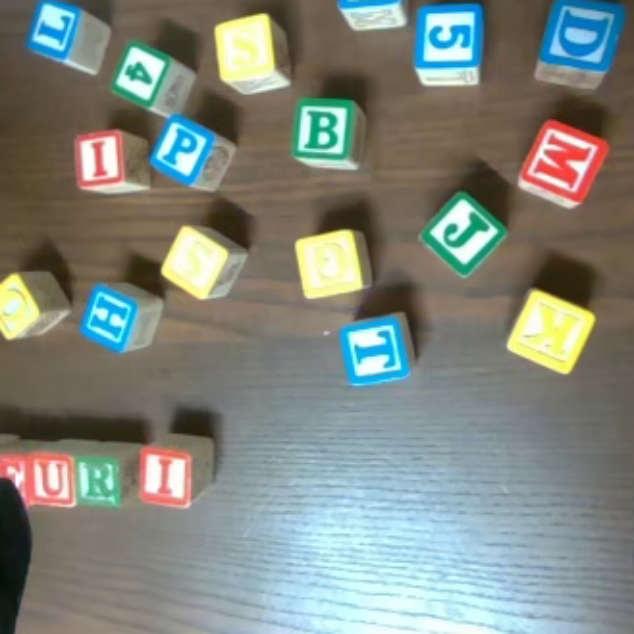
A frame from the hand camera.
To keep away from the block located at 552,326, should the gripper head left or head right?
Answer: left
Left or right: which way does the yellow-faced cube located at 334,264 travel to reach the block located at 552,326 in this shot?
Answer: right
